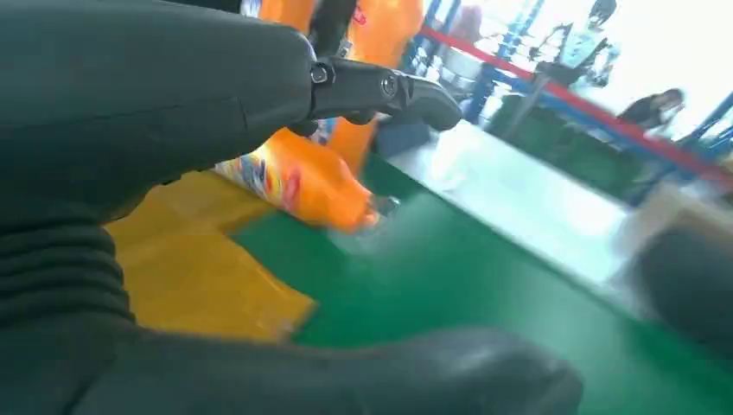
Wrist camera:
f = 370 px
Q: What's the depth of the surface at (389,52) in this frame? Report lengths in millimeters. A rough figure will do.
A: 405 mm
